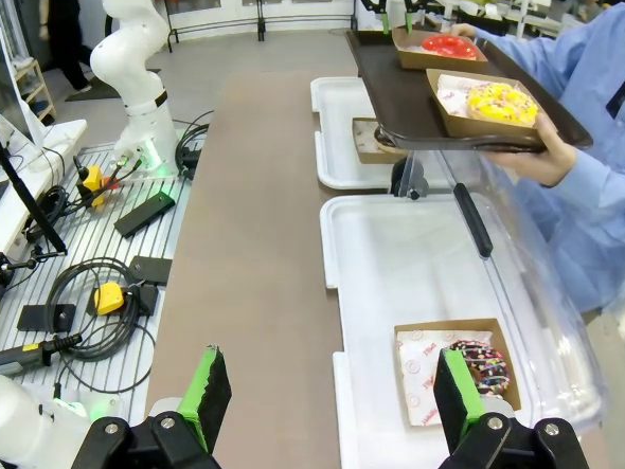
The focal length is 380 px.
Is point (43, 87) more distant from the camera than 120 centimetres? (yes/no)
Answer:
Yes
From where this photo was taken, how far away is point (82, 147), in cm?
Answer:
108.1 centimetres or so.
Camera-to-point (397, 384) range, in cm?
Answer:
The depth is 43.2 centimetres.
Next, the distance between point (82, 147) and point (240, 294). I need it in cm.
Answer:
That's roughly 92.9 centimetres.
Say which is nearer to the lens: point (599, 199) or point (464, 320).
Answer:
Point (599, 199) is closer to the camera.
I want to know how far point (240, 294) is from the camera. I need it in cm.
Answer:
Its depth is about 53.5 centimetres.
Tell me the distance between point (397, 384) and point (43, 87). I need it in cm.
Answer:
Somewhere around 360.9 centimetres.
